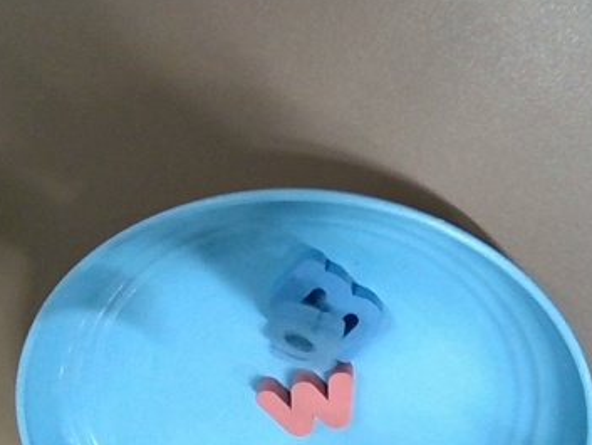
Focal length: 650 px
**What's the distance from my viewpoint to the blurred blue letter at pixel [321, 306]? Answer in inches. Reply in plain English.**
The camera sees the blurred blue letter at pixel [321, 306] at a depth of 8.3in.

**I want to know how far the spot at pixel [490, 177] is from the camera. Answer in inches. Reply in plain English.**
The spot at pixel [490, 177] appears at a camera distance of 7.8in.

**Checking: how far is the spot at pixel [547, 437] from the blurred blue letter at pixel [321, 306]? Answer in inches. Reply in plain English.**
Taking depth into account, the spot at pixel [547, 437] and the blurred blue letter at pixel [321, 306] are 3.7in apart.

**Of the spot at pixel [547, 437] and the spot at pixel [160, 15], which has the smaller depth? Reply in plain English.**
Of the spot at pixel [547, 437] and the spot at pixel [160, 15], the lower depth value goes to the spot at pixel [160, 15].

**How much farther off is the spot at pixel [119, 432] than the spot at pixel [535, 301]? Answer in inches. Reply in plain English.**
Relative to the camera, the spot at pixel [119, 432] is deeper than the spot at pixel [535, 301] by 2.2in.

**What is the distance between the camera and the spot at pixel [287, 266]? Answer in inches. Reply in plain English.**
Along the camera's viewing axis, the spot at pixel [287, 266] is 8.2in out.

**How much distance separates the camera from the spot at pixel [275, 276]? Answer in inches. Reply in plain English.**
The spot at pixel [275, 276] is at a depth of 8.3in.

